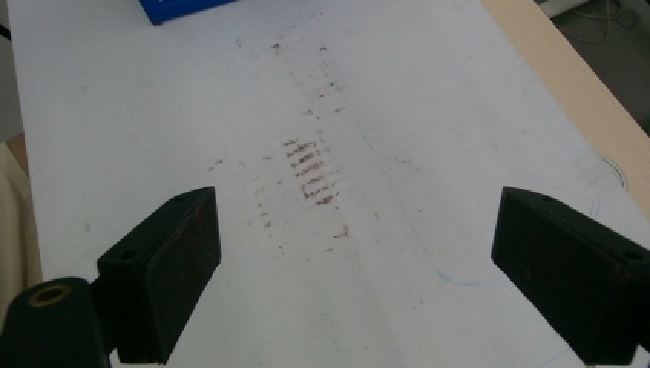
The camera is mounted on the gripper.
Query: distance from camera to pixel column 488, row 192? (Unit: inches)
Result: In camera coordinates, pixel column 488, row 192 has a depth of 12.1 inches.
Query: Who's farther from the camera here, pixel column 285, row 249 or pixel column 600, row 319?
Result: Of pixel column 285, row 249 and pixel column 600, row 319, the more distant from the viewpoint is pixel column 285, row 249.
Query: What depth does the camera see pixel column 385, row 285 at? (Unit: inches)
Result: The camera depth at pixel column 385, row 285 is 10.9 inches.
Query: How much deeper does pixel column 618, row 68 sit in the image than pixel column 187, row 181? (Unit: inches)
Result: Measured from the camera, pixel column 618, row 68 sits behind pixel column 187, row 181 by 36.8 inches.
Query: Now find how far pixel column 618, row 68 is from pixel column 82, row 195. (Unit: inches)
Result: The distance from pixel column 82, row 195 to pixel column 618, row 68 is 66.0 inches.
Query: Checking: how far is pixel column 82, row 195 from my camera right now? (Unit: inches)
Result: Pixel column 82, row 195 is at a depth of 11.7 inches.
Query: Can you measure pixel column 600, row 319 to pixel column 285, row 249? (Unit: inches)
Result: The 3D distance between pixel column 600, row 319 and pixel column 285, row 249 comes to 9.4 inches.
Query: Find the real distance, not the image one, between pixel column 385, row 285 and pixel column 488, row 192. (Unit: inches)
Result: A string stretched from pixel column 385, row 285 to pixel column 488, row 192 would measure 5.2 inches.
